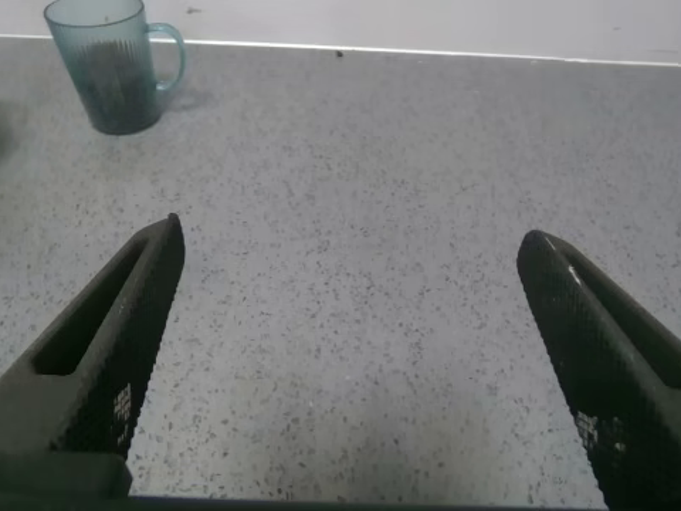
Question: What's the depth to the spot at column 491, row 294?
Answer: 346 mm.

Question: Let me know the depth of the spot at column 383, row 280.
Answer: 347 mm.

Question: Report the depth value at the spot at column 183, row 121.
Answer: 477 mm.

